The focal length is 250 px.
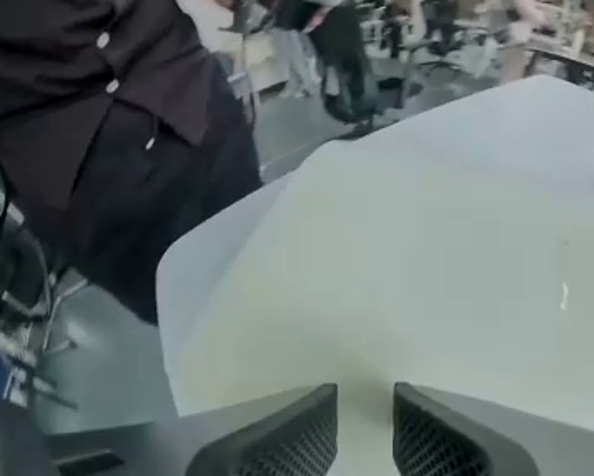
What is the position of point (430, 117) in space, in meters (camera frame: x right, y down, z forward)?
(0.224, -0.224, 0.391)

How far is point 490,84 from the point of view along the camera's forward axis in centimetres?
234.4

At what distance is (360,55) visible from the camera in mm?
1103

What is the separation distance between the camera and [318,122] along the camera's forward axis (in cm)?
222.5

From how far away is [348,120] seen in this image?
139.5cm

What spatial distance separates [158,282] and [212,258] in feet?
0.24

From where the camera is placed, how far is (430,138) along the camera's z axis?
34.6 centimetres

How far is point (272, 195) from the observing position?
321 mm

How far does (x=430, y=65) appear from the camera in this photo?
9.042 feet

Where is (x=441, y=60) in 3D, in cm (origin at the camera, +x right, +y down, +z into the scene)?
(176.3, -247.3, 269.3)

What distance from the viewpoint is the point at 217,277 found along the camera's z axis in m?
0.27

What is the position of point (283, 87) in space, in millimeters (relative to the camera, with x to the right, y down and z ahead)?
(-247, -1940, 3146)

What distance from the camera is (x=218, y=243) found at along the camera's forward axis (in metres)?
0.30

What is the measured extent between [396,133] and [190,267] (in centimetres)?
35.1
